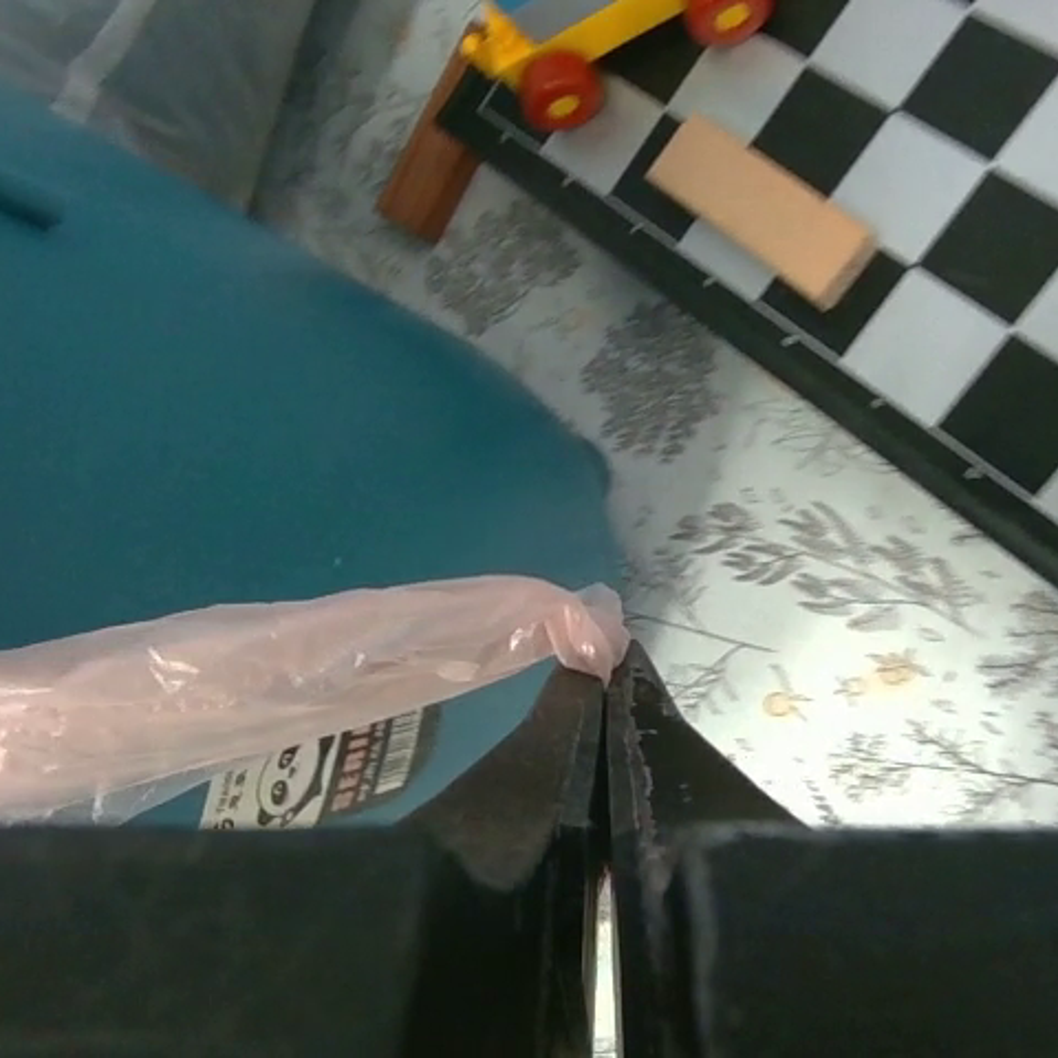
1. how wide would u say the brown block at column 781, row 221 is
2.6 centimeters.
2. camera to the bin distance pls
15.0 centimeters.
